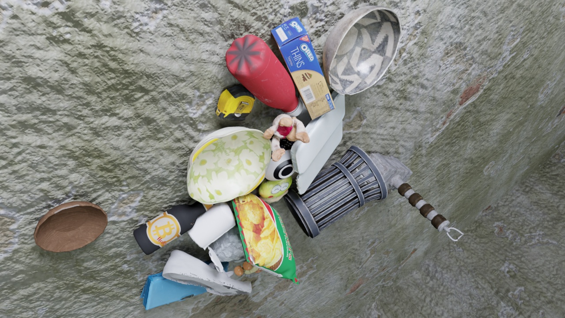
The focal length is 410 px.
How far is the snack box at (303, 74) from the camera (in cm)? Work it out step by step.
Opposite edges: (284, 22), (326, 113)
True size across the line of sight ≈ 18.6 cm
Apparent size = √((326 - 284)² + (113 - 22)²) = 100 px
Distance = focal length · true size / apparent size = 410 · 18.6 / 100 = 76.3 cm
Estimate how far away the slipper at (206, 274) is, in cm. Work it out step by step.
Opposite edges: (166, 262), (251, 290)
True size across the line of sight ≈ 22.2 cm
Apparent size = √((251 - 166)² + (290 - 262)²) = 89 px
Distance = focal length · true size / apparent size = 410 · 22.2 / 89 = 102.3 cm
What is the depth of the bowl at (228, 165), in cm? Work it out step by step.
Opposite edges: (188, 162), (269, 162)
True size across the line of sight ≈ 16.2 cm
Apparent size = 269 - 188 = 81 px
Distance = focal length · true size / apparent size = 410 · 16.2 / 81 = 82.0 cm
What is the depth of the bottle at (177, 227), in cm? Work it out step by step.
Opposite edges: (139, 247), (210, 204)
True size across the line of sight ≈ 17.4 cm
Apparent size = √((210 - 139)² + (247 - 204)²) = 83 px
Distance = focal length · true size / apparent size = 410 · 17.4 / 83 = 86.0 cm
